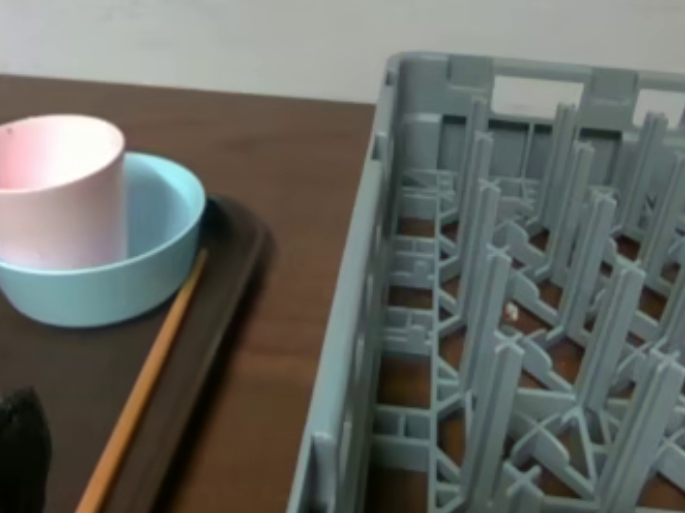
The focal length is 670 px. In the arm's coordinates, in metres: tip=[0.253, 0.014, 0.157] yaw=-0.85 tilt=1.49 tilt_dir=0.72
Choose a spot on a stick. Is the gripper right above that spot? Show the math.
Stick: at (114, 449)
Spot straight below the gripper: below the image
Error right in the image ≈ -0.099 m
Error up in the image ≈ 0.125 m
Image right, in the arm's axes = (cos(yaw), sin(yaw)) = (cos(-0.85), sin(-0.85)) = (0.660, -0.751)
Image up, in the arm's axes = (-sin(yaw), cos(yaw)) = (0.751, 0.660)
Move = error right × image right + error up × image up = -0.099 × (0.660, -0.751) + 0.125 × (0.751, 0.660) = (0.029, 0.157) m
New position = tip + move = (0.253, 0.014) + (0.029, 0.157) = (0.282, 0.171) m
Length of the move = √(0.029² + 0.157²) = 0.160 m
Lined up (within 0.02 m)? 0.160 ≥ 0.02, so no
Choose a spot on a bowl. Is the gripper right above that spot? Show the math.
Bowl: at (77, 298)
Spot straight below the gripper: below the image
Error right in the image ≈ -0.136 m
Error up in the image ≈ 0.192 m
Image right, in the arm's axes = (cos(yaw), sin(yaw)) = (cos(-0.85), sin(-0.85)) = (0.660, -0.751)
Image up, in the arm's axes = (-sin(yaw), cos(yaw)) = (0.751, 0.660)
Move = error right × image right + error up × image up = -0.136 × (0.660, -0.751) + 0.192 × (0.751, 0.660) = (0.054, 0.229) m
New position = tip + move = (0.253, 0.014) + (0.054, 0.229) = (0.307, 0.243) m
Length of the move = √(0.054² + 0.229²) = 0.235 m
Lined up (within 0.02 m)? 0.235 ≥ 0.02, so no
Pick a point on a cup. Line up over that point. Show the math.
Cup: at (36, 170)
Spot straight below the gripper: below the image
Error right in the image ≈ -0.169 m
Error up in the image ≈ 0.243 m
Image right, in the arm's axes = (cos(yaw), sin(yaw)) = (cos(-0.85), sin(-0.85)) = (0.660, -0.751)
Image up, in the arm's axes = (-sin(yaw), cos(yaw)) = (0.751, 0.660)
Move = error right × image right + error up × image up = -0.169 × (0.660, -0.751) + 0.243 × (0.751, 0.660) = (0.071, 0.287) m
New position = tip + move = (0.253, 0.014) + (0.071, 0.287) = (0.324, 0.301) m
Length of the move = √(0.071² + 0.287²) = 0.296 m
Lined up before the move (within 0.02 m)? 0.296 ≥ 0.02, so no
